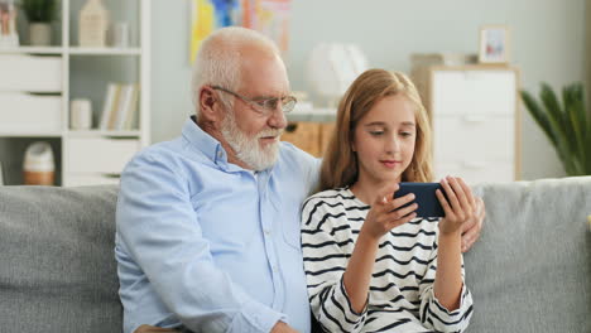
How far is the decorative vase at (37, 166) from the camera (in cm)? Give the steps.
Opposite edges: (39, 141), (39, 185)
True size ≈ 25.9 cm
Size in the image = 185 - 141 = 44 px
Focal length ≈ 760 px
Depth = focal length * true size / size in the image = 760 * 25.9 / 44 = 447.4 cm
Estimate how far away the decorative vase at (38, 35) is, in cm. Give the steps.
Opposite edges: (40, 22), (40, 46)
True size ≈ 14.3 cm
Size in the image = 46 - 22 = 24 px
Depth = focal length * true size / size in the image = 760 * 14.3 / 24 = 452.8 cm
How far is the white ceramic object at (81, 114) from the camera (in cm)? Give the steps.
Opposite edges: (81, 98), (81, 130)
True size ≈ 19.4 cm
Size in the image = 130 - 98 = 32 px
Depth = focal length * true size / size in the image = 760 * 19.4 / 32 = 460.7 cm
